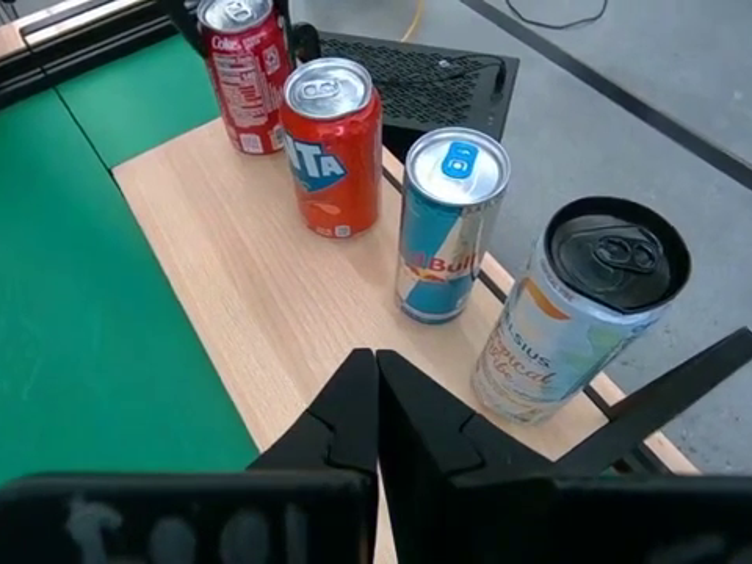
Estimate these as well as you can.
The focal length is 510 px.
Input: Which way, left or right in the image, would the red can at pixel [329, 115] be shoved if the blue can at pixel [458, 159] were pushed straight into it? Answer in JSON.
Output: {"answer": "left"}
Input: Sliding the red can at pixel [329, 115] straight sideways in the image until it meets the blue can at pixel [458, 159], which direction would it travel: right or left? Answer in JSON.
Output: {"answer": "right"}
